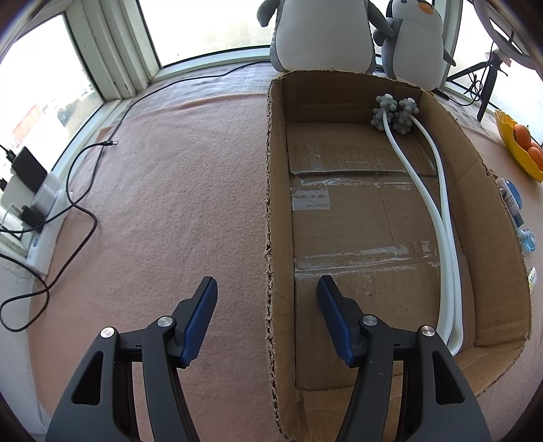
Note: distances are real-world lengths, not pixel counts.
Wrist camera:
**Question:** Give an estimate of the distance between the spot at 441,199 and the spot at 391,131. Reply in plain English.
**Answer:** As the crow flies, the spot at 441,199 to the spot at 391,131 is 10.9 cm.

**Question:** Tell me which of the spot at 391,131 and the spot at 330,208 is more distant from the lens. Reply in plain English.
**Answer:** Of the spot at 391,131 and the spot at 330,208, the one farther from the camera is the spot at 391,131.

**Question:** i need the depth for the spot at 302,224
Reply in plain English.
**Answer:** The spot at 302,224 has a depth from the camera of 15.0 cm.

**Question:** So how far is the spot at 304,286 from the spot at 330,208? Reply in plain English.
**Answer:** Between the spot at 304,286 and the spot at 330,208, the distance is 6.2 cm.

